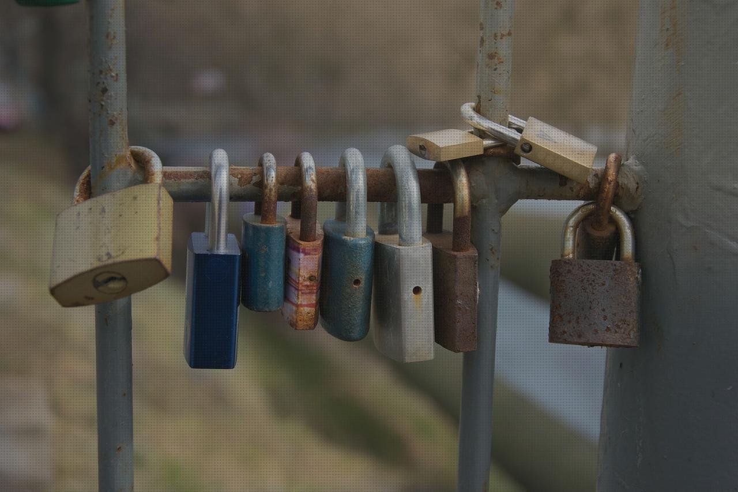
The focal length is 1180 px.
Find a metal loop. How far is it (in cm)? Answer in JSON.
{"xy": [218, 202], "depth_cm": 43.0}
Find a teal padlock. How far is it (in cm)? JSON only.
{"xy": [347, 258], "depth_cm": 44.3}
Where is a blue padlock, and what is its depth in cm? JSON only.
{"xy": [213, 281], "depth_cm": 42.9}
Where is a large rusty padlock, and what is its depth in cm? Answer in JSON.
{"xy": [455, 268], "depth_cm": 44.9}
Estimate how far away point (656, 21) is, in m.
0.457
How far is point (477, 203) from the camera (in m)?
0.463
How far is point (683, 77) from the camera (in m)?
0.448
